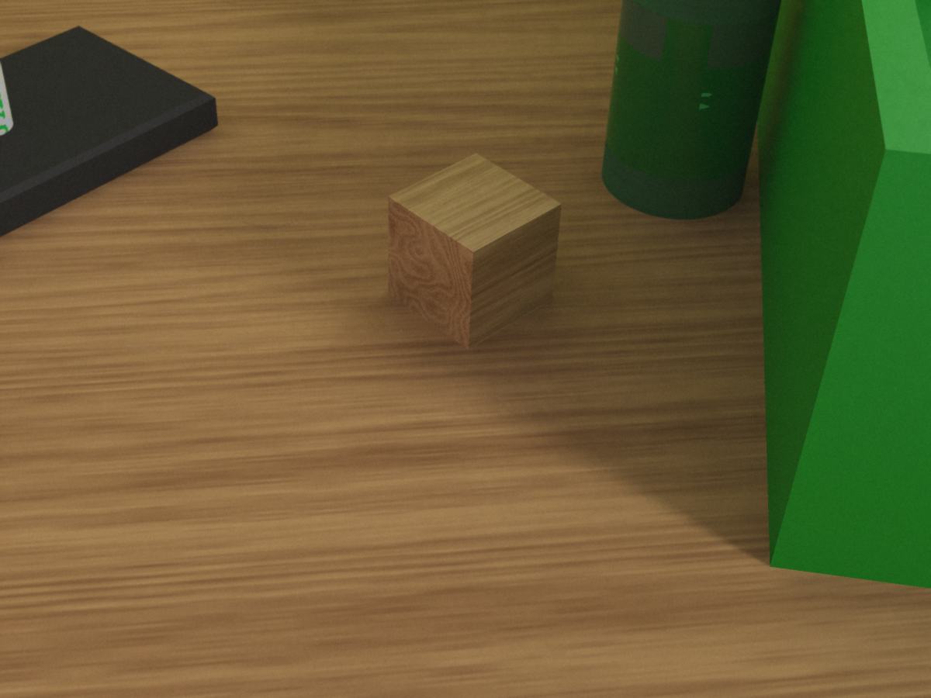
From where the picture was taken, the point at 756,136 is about 0.486 m away.
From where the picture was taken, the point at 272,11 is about 0.545 m away.
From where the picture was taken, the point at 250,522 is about 0.339 m away.
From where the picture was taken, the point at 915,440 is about 0.301 m away.
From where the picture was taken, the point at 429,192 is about 0.390 m away.
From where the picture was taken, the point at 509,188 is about 0.392 m away.
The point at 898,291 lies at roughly 0.276 m from the camera.
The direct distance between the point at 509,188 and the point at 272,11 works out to 0.198 m.
